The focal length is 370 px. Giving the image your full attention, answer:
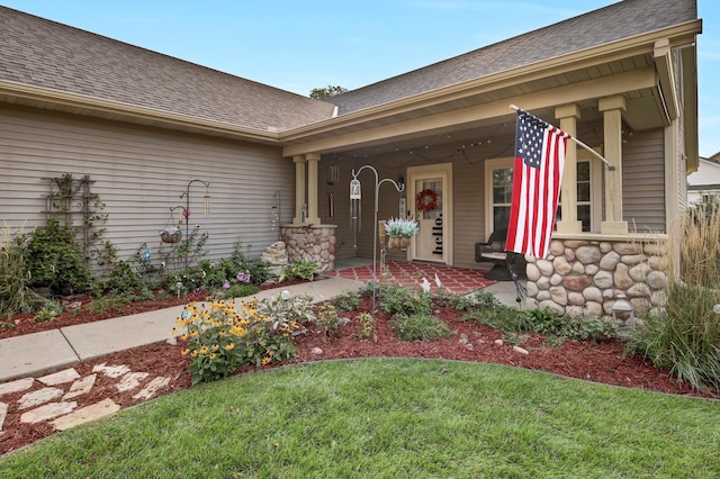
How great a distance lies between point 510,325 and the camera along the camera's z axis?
3.61 m

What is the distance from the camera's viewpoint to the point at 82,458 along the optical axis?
5.43ft

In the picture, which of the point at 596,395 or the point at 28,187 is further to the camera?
the point at 28,187

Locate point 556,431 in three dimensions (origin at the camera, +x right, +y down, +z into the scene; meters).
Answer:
(0.99, 0.97, 1.87)

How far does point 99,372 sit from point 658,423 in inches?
138

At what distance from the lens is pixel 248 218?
22.4 ft

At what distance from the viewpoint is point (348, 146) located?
6301mm

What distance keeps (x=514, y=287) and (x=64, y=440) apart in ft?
16.8

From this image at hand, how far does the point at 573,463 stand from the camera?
1.63m

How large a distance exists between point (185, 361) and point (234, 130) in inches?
173

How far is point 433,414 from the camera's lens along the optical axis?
2.00 m

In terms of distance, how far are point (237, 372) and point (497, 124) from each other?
170 inches

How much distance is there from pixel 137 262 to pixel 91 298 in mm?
848

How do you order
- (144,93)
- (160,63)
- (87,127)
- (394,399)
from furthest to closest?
(160,63), (144,93), (87,127), (394,399)

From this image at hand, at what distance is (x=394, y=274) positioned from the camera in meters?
6.50

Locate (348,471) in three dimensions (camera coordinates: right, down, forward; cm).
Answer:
(-5, 99, 157)

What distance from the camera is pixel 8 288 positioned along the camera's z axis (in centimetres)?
402

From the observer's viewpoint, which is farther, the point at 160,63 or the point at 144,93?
the point at 160,63

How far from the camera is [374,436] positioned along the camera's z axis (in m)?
1.81

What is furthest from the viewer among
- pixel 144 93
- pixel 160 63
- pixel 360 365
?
pixel 160 63

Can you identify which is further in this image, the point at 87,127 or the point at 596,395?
the point at 87,127

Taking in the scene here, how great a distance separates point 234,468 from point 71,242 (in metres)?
4.69

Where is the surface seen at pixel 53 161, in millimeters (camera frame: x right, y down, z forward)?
(-3982, -1016, 4789)
